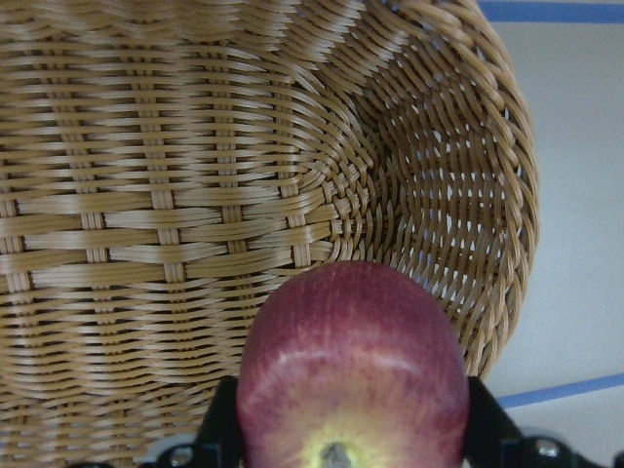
From the end effector fingertips to the apple at (354,380) it is 0.049 metres.
